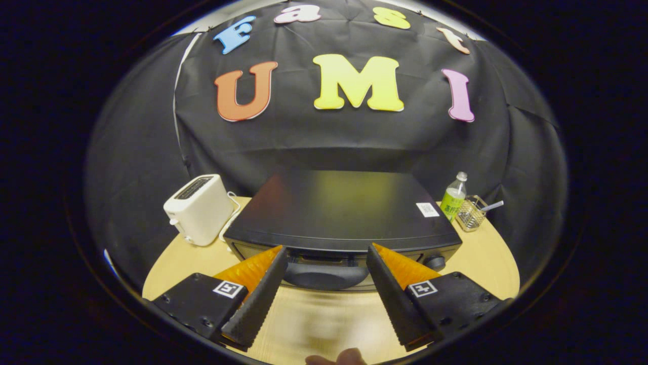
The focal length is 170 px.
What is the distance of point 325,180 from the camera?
30.8cm

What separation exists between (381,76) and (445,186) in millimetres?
625

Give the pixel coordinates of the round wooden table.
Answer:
(481,264)

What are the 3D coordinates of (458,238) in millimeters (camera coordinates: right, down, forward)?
(174, 75, 160)

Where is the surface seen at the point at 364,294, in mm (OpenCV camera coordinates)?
(71, 237, 257)

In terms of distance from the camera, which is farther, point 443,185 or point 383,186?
point 443,185

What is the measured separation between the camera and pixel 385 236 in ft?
0.591

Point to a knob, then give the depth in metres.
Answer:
[434, 262], 0.166 metres

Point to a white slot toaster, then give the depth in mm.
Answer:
[199,209], 335 mm

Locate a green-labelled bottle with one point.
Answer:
(453, 198)

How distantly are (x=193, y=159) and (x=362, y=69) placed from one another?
930 millimetres

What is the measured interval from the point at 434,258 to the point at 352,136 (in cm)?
53.9

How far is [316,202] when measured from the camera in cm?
24.7

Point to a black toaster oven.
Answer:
(339,211)

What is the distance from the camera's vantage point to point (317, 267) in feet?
0.483

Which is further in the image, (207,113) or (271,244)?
(207,113)

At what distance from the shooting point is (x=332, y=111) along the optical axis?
1.834ft

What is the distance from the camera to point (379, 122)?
0.563m

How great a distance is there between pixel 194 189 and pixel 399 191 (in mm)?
505

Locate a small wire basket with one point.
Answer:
(471, 213)

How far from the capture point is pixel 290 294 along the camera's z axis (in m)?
0.262

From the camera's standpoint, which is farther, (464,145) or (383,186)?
(464,145)

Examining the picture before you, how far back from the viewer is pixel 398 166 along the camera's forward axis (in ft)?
2.038
